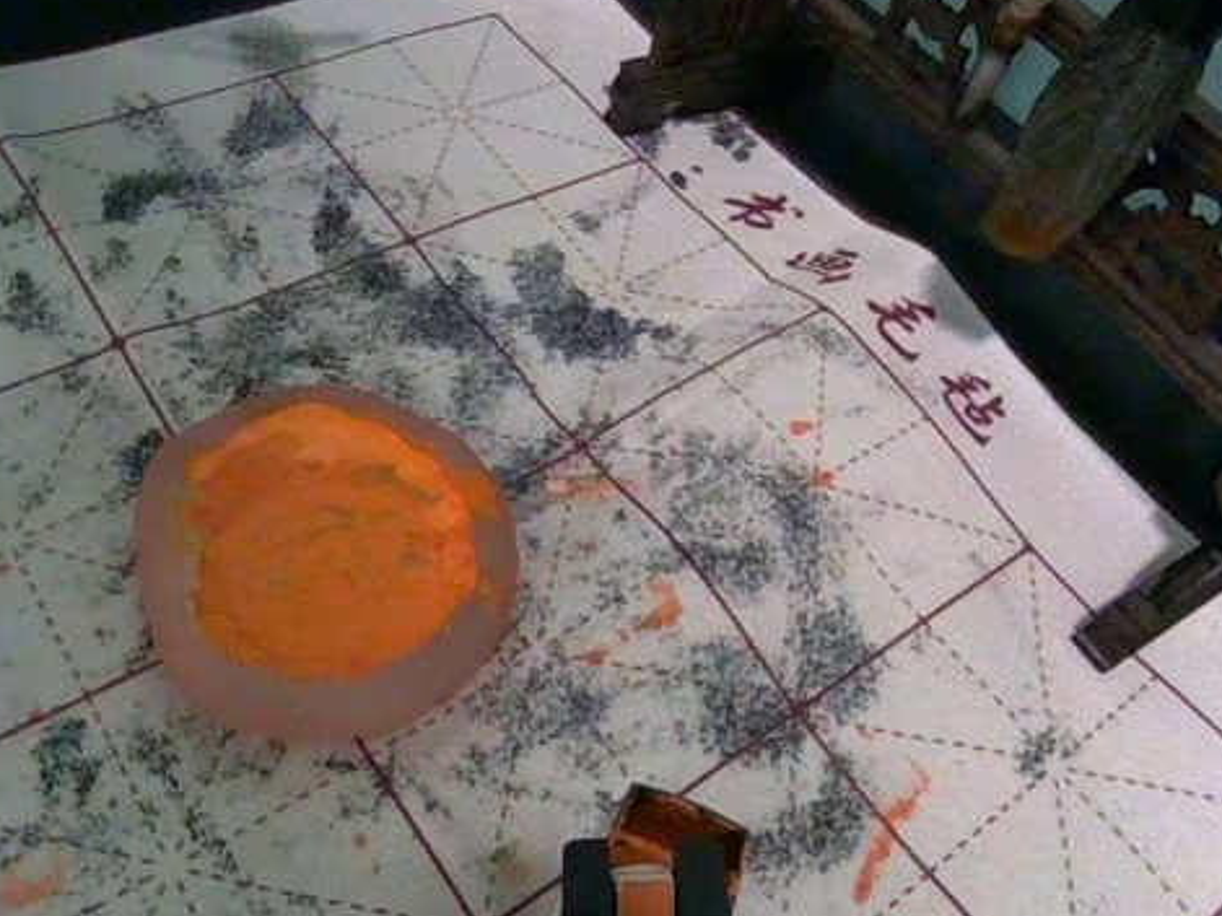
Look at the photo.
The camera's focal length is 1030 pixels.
I'm about to grab the orange ink @ (335, 561). How wide is it? (in millimeters) No need to be exact. Tell me briefly. Approximately 76 millimeters.
